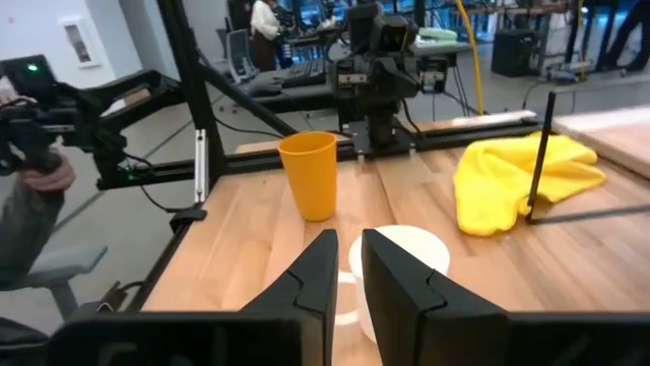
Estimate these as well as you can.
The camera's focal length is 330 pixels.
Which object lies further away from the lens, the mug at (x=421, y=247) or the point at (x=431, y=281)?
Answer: the mug at (x=421, y=247)
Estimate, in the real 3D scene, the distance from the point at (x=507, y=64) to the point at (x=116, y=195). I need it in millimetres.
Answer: approx. 4425 millimeters
